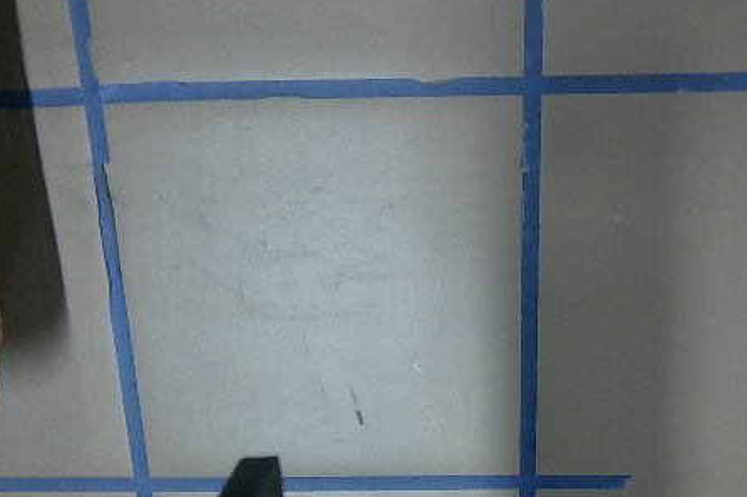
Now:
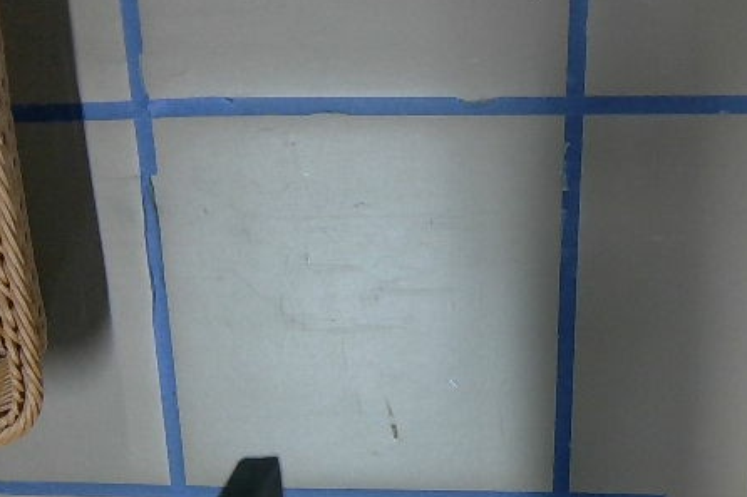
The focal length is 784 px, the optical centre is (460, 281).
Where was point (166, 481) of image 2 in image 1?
[129, 473]
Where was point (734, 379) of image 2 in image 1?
[698, 358]
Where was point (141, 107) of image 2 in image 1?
[91, 93]
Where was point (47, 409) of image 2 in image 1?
[2, 403]
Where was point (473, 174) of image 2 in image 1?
[432, 157]
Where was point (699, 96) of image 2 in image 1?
[657, 74]
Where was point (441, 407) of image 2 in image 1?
[406, 393]
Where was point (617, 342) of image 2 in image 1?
[580, 323]
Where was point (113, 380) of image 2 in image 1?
[71, 373]
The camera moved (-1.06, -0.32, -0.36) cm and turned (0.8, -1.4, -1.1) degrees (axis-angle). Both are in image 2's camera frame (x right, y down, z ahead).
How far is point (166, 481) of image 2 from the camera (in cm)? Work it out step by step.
In image 1: (129, 473)
Lens distortion: small
Corrected for the turn = (129, 473) rotated by (-0.8, 1.4, 1.1) degrees = (147, 476)
Parallax in x = 147 - 166 = -19 px
Pixels from centre = 147 - 460 = -313 px
Depth = (focal length * move right - pixels from centre * move ahead) / parallax = (784 * (-1.06) - (-313) * (-0.36)) / (-19) = (-831.04 - 112.68) / (-19) = -943.72 / (-19) = 49.7 cm
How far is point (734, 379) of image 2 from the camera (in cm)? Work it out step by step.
In image 1: (698, 358)
Lens distortion: small
Corrected for the turn = (698, 358) rotated by (-0.8, 1.4, 1.1) degrees = (718, 374)
Parallax in x = 718 - 734 = -16 px
Pixels from centre = 718 - 460 = 258 px
Depth = (focal length * move right - pixels from centre * move ahead) / parallax = (784 * (-1.06) - 258 * (-0.36)) / (-16) = (-831.04 - (-92.88)) / (-16) = -738.16 / (-16) = 46.1 cm
